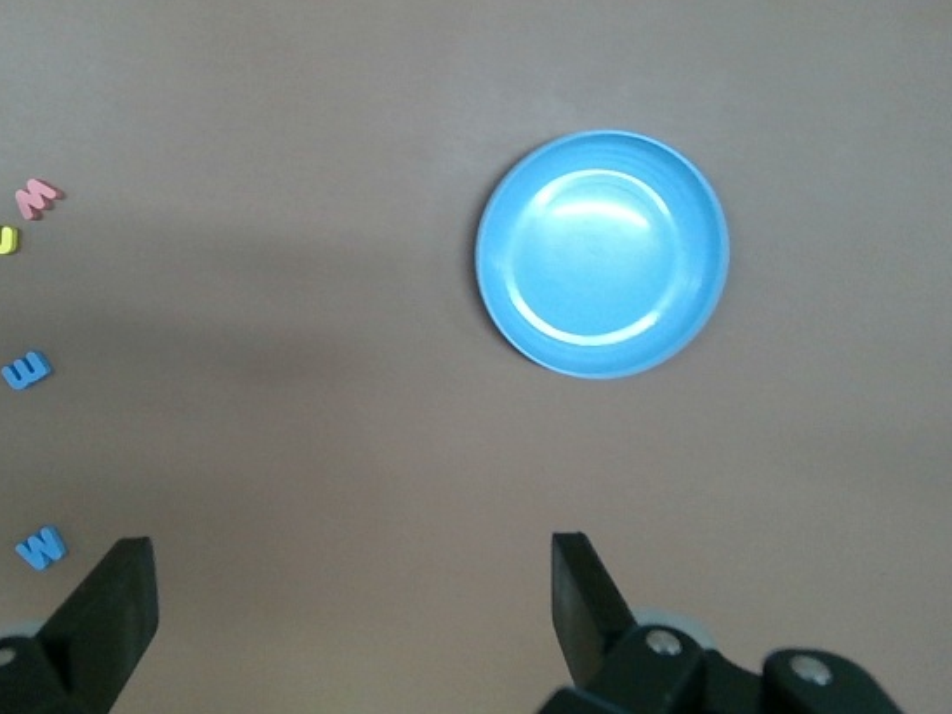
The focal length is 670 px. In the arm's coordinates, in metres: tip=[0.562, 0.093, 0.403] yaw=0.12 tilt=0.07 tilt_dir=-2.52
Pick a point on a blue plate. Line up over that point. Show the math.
Blue plate: pixel (601, 237)
Spot straight below the gripper: (411, 298)
Offset right in the picture ≈ 0.156 m
Offset up in the picture ≈ 0.050 m
Picture right, in the arm's axes = (cos(yaw), sin(yaw)) = (cos(0.12), sin(0.12)) = (0.993, 0.120)
Picture up, in the arm's axes = (-sin(yaw), cos(yaw)) = (-0.120, 0.993)
Move = offset right × picture right + offset up × picture up = 0.156 × (0.993, 0.120) + 0.050 × (-0.120, 0.993) = (0.149, 0.068) m
New position = tip + move = (0.562, 0.093) + (0.149, 0.068) = (0.711, 0.161) m
Length of the move = √(0.149² + 0.068²) = 0.164 m
Already lined up (within 0.02 m)? 0.164 ≥ 0.02, so no
